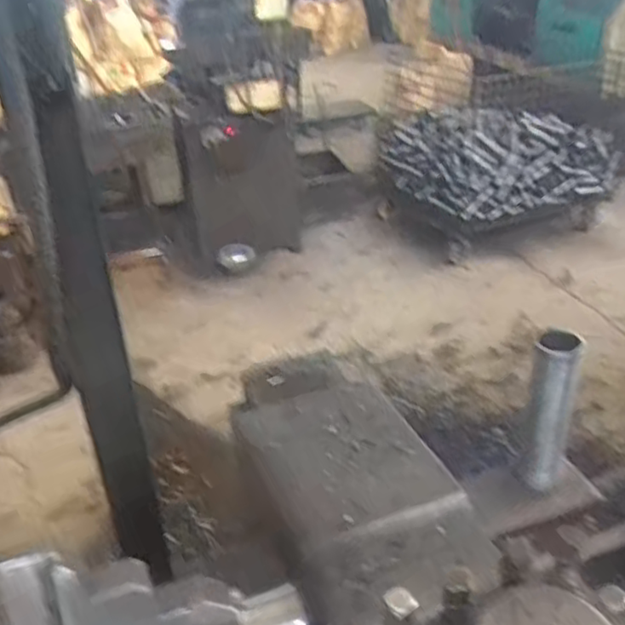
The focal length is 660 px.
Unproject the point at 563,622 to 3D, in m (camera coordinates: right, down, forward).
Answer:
(0.145, 0.179, 0.379)

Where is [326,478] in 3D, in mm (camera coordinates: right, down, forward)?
(15, 179, 704)

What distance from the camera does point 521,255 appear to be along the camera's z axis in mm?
2835

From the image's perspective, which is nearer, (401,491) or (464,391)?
(401,491)

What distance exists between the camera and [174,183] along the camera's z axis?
2847mm

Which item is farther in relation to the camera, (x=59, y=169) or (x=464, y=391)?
(x=464, y=391)

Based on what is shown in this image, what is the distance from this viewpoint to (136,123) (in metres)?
2.610

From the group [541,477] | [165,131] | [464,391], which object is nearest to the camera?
[541,477]

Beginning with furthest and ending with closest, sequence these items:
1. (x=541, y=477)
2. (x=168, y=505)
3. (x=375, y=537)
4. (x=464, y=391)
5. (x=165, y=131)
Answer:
(x=165, y=131)
(x=464, y=391)
(x=168, y=505)
(x=541, y=477)
(x=375, y=537)

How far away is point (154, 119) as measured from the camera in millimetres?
2670

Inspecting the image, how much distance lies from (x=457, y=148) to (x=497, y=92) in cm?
28.0

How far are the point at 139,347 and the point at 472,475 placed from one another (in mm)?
1405

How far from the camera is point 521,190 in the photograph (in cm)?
277.0

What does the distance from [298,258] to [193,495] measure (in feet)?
4.183

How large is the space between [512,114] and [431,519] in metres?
2.433

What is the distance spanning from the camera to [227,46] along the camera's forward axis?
252.5 cm

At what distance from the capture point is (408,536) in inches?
25.54

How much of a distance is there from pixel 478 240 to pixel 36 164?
2.285m

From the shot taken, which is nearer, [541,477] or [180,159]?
[541,477]

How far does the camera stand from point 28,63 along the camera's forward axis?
71.1 cm

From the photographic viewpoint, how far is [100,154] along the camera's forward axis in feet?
8.668

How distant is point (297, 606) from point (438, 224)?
2.575 metres

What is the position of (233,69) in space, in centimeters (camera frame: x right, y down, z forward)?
(-31.4, -96.9, 261.6)
